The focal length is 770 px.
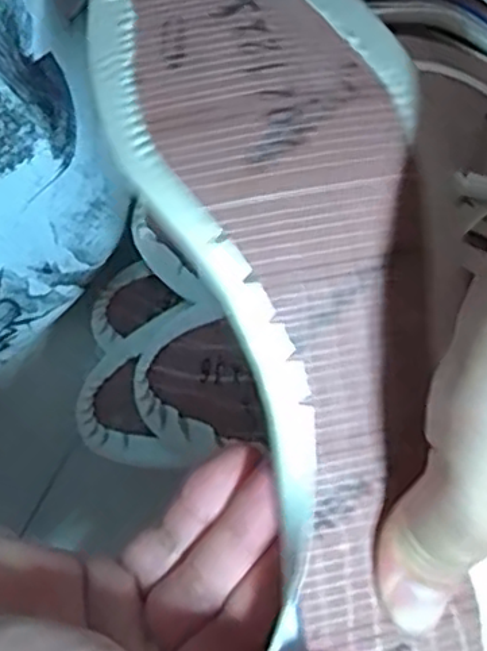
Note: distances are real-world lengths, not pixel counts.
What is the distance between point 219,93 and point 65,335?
0.25 meters

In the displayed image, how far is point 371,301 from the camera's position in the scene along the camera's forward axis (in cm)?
18.0

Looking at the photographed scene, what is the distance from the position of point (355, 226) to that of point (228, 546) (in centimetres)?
8.9

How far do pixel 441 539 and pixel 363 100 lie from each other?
0.10 m

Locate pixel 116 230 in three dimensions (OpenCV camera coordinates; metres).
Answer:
(-0.059, -0.045, 0.359)

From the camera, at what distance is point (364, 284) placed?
0.18m

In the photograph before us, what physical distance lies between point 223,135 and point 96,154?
139 mm

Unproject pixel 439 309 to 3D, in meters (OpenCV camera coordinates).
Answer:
(0.046, -0.004, 0.183)

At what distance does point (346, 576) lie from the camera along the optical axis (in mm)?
195

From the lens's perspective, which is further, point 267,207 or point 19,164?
point 19,164

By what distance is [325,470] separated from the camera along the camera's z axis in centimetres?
18.8

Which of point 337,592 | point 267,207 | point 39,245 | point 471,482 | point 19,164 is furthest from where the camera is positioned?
point 39,245

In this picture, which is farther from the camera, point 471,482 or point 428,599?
point 428,599

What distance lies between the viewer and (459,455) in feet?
0.49

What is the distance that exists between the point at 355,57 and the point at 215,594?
0.463 feet

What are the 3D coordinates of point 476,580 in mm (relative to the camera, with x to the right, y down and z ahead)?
(58, 62, 200)

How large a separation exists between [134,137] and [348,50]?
0.191ft

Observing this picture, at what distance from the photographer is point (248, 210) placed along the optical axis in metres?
0.17

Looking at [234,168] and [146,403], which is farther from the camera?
[146,403]

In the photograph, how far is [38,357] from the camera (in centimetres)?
40.4

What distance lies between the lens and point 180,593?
0.695ft

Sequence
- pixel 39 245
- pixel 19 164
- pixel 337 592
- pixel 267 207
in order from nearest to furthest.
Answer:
pixel 267 207
pixel 337 592
pixel 19 164
pixel 39 245

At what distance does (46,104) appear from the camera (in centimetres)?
25.4
